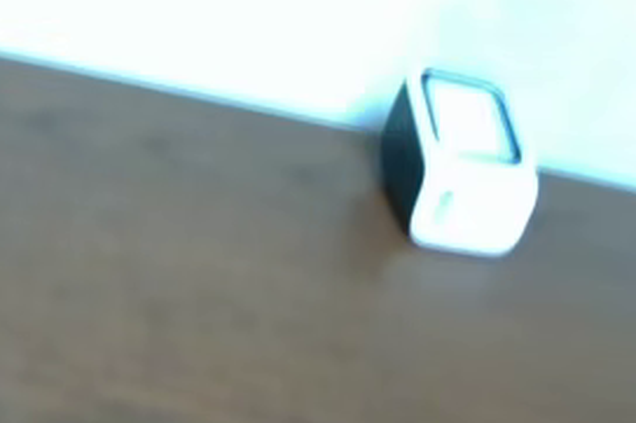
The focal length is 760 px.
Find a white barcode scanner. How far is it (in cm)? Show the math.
Location: (457, 160)
Opposite edges: (459, 75), (459, 251)
Apparent span = 251 - 75 = 176 px
Physical span ≈ 12.9 cm
Depth = focal length * physical span / apparent span = 760 * 12.9 / 176 = 55.7 cm
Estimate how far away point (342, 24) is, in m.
0.602
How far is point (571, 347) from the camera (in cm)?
47.8
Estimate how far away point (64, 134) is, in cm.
52.8
